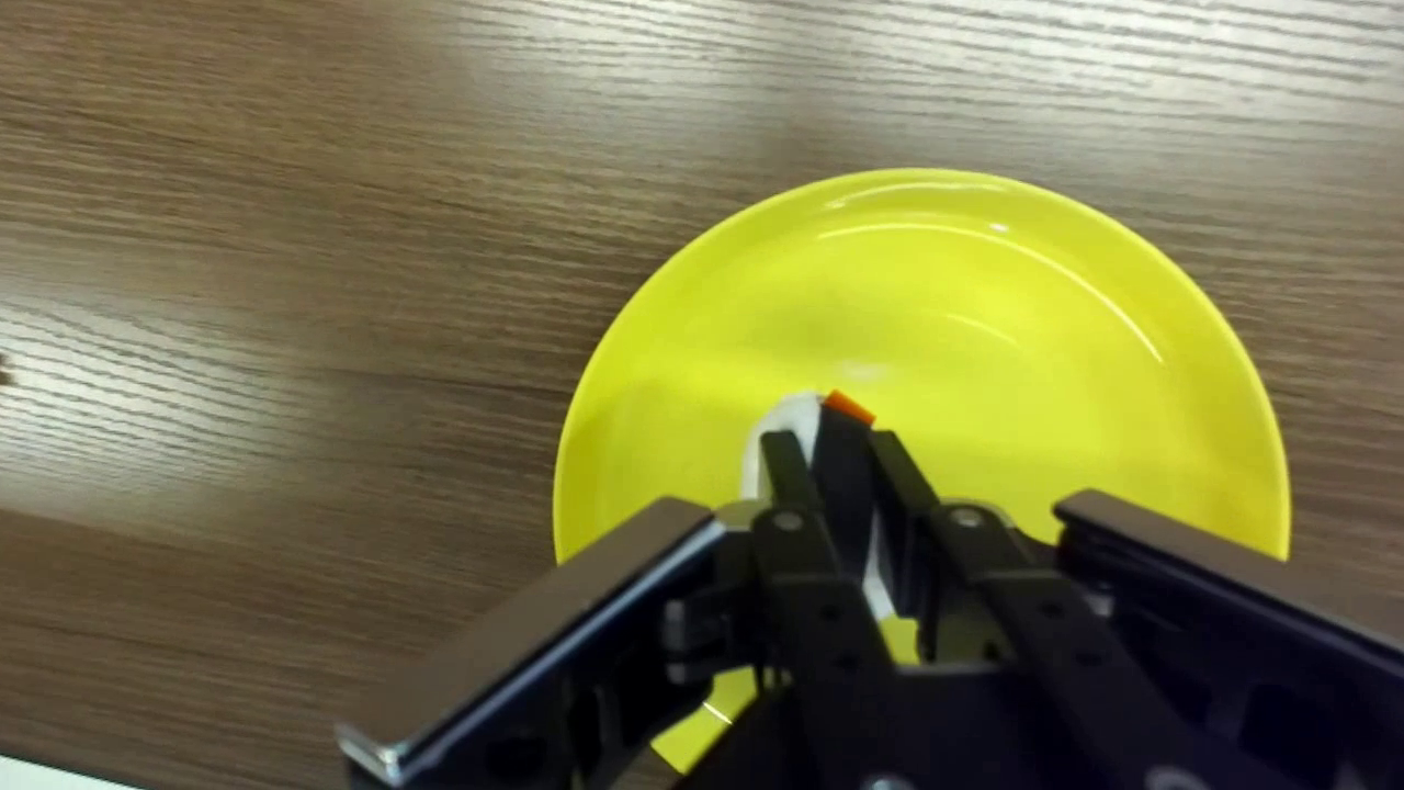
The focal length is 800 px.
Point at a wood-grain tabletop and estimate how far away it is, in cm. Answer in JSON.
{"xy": [273, 363], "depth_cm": 24.9}
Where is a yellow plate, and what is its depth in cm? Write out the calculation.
Position in the image: (1020, 330)
Edge pixels: (586, 366), (1252, 362)
Size in the image = √((1252 - 586)² + (366 - 362)²) = 666 px
True size ≈ 16.4 cm
Distance from the camera = focal length · true size / size in the image = 800 · 16.4 / 666 = 19.7 cm
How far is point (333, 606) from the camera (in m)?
0.261
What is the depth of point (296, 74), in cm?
23.3
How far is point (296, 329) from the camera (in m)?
0.246
